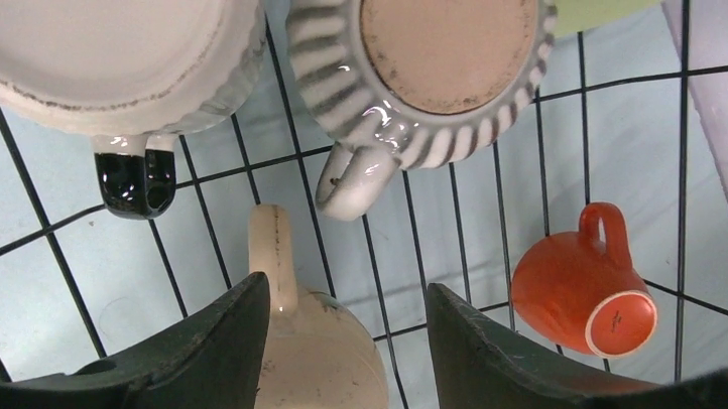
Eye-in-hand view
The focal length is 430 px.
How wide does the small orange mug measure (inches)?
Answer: 2.5 inches
